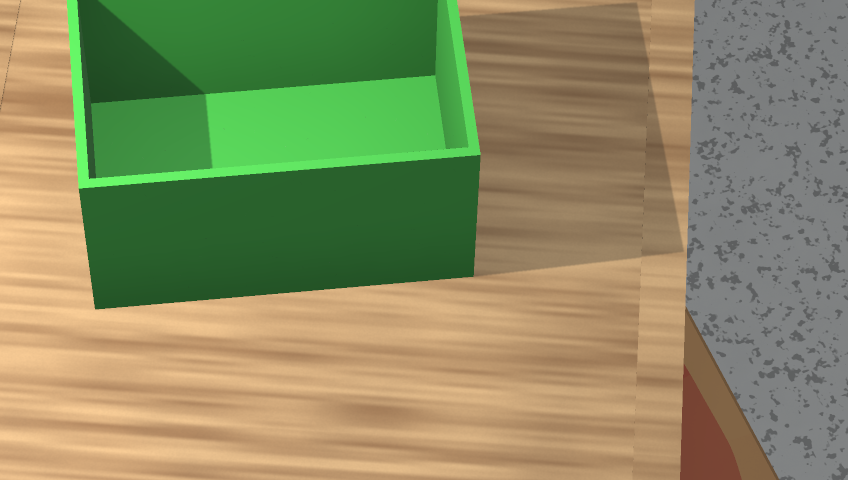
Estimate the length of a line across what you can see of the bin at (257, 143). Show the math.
Real size: about 13.0 cm
Endpoints: (77, 155), (476, 129)
Apparent size = sqrt((476 - 77)^2 + (155 - 129)^2) = 400 px
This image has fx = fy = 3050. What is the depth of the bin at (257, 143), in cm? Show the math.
Depth = focal length * real size / apparent size = 3050 * 13.0 / 400 = 99.1 cm
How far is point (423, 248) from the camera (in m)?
1.03
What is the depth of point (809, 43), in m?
2.34
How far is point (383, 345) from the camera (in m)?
1.03
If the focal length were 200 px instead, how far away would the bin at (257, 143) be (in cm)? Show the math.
Depth = focal length * real size / apparent size = 200 * 13.0 / 400 = 6.5 cm
